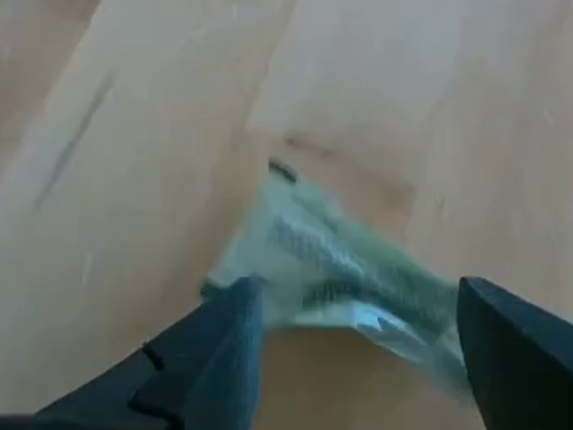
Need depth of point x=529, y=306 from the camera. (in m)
roughly 0.092 m

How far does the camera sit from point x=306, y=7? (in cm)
roughly 14.2 cm

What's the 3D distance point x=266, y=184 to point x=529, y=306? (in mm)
roughly 61 mm

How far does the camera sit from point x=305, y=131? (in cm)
roughly 13.1 cm

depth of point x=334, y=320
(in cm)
roughly 11.2 cm

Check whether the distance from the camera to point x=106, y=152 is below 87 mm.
no

